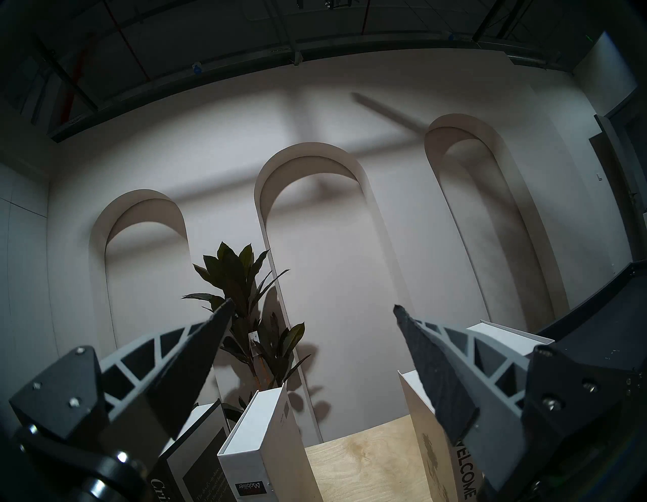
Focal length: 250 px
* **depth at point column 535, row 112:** 189 cm
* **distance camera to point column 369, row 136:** 176 cm
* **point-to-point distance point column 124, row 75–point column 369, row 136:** 372 cm
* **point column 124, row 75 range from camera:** 284 cm
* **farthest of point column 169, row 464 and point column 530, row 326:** point column 530, row 326
